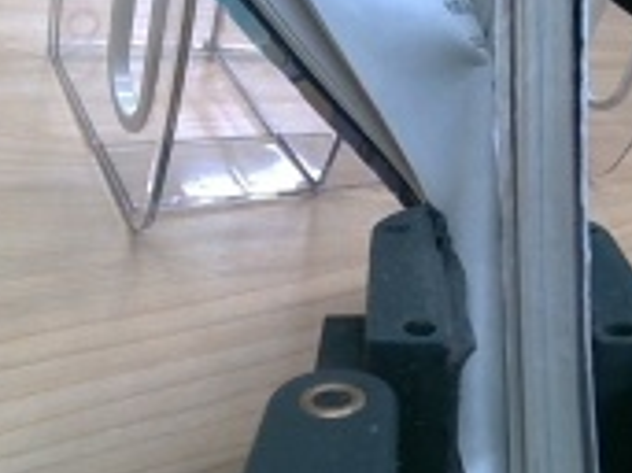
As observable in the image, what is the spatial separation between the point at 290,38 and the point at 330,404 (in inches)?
2.84

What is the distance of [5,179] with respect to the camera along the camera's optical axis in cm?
29.5

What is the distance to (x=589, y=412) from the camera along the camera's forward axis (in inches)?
2.94

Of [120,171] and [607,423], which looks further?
[120,171]

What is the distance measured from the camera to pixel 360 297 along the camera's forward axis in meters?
0.30

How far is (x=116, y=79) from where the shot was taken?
28.4cm

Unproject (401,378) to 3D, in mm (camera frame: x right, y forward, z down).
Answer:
(9, 80, 14)

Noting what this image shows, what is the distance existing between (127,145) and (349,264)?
0.327 ft

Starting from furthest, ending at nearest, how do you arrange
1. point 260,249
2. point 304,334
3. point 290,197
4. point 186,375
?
point 290,197
point 260,249
point 304,334
point 186,375

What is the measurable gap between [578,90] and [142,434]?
0.597 ft

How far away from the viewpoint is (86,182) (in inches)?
11.95

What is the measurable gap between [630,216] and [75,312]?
0.27 metres

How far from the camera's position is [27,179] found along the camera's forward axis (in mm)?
298

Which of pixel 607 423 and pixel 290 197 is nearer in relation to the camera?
pixel 607 423

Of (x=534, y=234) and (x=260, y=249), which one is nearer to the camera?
(x=534, y=234)

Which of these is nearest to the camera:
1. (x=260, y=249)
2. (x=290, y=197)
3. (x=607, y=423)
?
(x=607, y=423)

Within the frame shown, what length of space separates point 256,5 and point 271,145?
0.22m

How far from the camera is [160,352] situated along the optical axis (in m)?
0.25

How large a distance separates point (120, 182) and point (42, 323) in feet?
0.24

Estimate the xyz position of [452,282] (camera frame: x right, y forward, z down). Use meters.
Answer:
(0.017, 0.096, 0.006)

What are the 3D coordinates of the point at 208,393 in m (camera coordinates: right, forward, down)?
(-0.032, 0.246, 0.047)

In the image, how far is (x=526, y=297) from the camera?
81 millimetres

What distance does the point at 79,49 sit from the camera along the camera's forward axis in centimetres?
37.1
